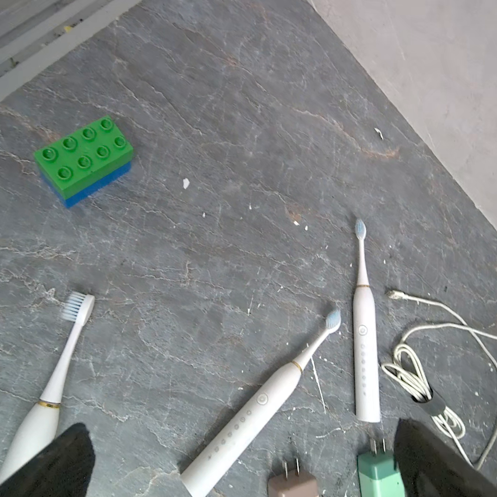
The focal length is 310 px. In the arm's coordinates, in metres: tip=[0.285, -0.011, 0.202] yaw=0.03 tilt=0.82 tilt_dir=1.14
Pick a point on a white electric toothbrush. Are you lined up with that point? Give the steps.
White electric toothbrush: at (223, 450)
Spot straight below the gripper: (149, 384)
Gap right in the image ~ 0.060 m
Gap up in the image ~ -0.049 m
Image right, in the arm's axes = (cos(yaw), sin(yaw)) = (cos(0.03), sin(0.03)) = (1.000, 0.030)
Image up, in the arm's axes = (-sin(yaw), cos(yaw)) = (-0.030, 1.000)
Move = gap right * image right + gap up * image up = 0.060 * (1.000, 0.030) + (-0.049) * (-0.030, 1.000) = (0.061, -0.047) m
Target = tip + move = (0.285, -0.011) + (0.061, -0.047) = (0.346, -0.058) m
Distance to move = sqrt(0.061**2 + (-0.047)**2) = 0.077 m
Lined up (within 0.02 m)? 0.077 >= 0.02, so no
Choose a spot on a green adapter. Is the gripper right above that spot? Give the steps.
Green adapter: at (381, 487)
Spot straight below the gripper: (149, 384)
Gap right in the image ~ 0.226 m
Gap up in the image ~ -0.098 m
Image right, in the arm's axes = (cos(yaw), sin(yaw)) = (cos(0.03), sin(0.03)) = (1.000, 0.030)
Image up, in the arm's axes = (-sin(yaw), cos(yaw)) = (-0.030, 1.000)
Move = gap right * image right + gap up * image up = 0.226 * (1.000, 0.030) + (-0.098) * (-0.030, 1.000) = (0.229, -0.091) m
Target = tip + move = (0.285, -0.011) + (0.229, -0.091) = (0.514, -0.102) m
Distance to move = sqrt(0.229**2 + (-0.091)**2) = 0.246 m
Lined up (within 0.02 m)? 0.246 >= 0.02, so no
